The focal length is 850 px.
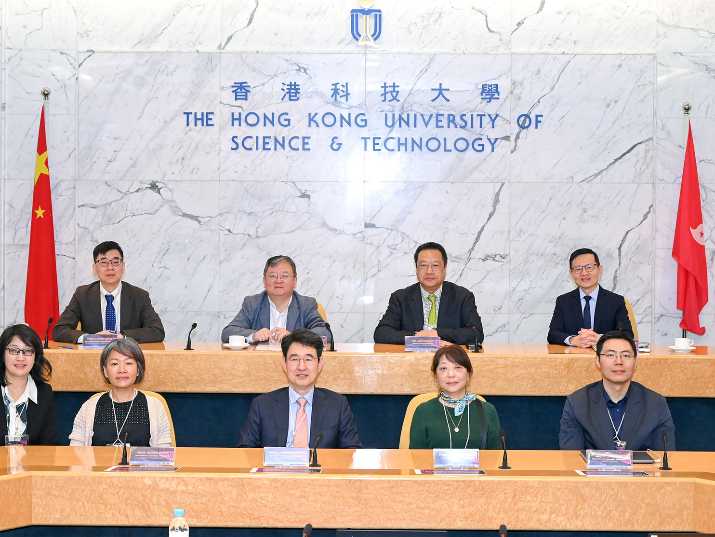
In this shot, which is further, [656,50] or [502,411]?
[656,50]

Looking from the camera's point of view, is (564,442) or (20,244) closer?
(564,442)

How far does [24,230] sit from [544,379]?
170 inches

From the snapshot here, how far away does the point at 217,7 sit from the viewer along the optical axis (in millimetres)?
6657

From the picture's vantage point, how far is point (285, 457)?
3114 mm

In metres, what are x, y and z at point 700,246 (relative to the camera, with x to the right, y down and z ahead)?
(2.62, -0.17, 6.50)

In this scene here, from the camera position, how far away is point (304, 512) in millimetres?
2929

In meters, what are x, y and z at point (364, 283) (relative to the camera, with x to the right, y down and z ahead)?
(0.06, 0.12, 6.75)

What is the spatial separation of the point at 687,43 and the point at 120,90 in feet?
14.6

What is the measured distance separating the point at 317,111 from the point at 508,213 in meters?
1.70

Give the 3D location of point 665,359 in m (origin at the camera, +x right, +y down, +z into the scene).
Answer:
(1.61, 0.47, 4.45)

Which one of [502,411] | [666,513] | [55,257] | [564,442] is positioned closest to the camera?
[666,513]

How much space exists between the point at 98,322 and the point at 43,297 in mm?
1471

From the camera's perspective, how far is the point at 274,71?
21.9ft

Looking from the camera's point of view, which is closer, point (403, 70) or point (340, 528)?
point (340, 528)

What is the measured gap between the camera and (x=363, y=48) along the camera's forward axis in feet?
21.9

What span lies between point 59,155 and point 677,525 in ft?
17.7

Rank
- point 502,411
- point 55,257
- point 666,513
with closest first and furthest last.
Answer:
point 666,513 < point 502,411 < point 55,257

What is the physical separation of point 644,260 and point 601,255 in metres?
0.34

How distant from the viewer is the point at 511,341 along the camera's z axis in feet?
22.2

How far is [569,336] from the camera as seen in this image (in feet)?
17.1

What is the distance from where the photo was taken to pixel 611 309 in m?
5.35

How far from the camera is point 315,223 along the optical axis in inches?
266
